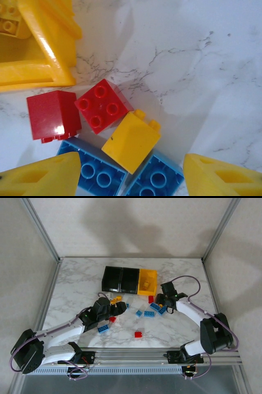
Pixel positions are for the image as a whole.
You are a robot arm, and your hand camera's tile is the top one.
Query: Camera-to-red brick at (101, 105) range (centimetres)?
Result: 12.3 cm
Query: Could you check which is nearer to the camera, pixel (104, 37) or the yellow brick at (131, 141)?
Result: the yellow brick at (131, 141)
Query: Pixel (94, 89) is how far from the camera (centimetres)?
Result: 12.2 cm
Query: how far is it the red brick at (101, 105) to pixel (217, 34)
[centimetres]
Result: 12.6 cm
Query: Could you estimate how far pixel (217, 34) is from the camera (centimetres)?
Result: 15.0 cm
